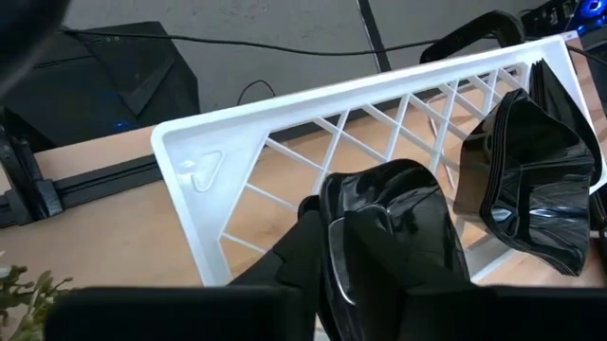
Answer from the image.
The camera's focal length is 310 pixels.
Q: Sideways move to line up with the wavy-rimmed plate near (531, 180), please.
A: Just about 14.7cm right.
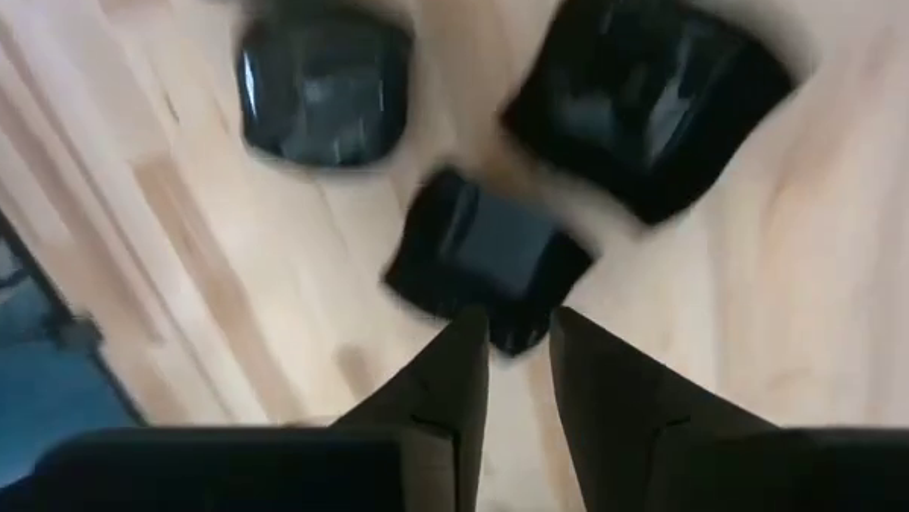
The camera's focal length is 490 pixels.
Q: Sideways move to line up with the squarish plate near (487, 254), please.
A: Just about 0.3cm left.
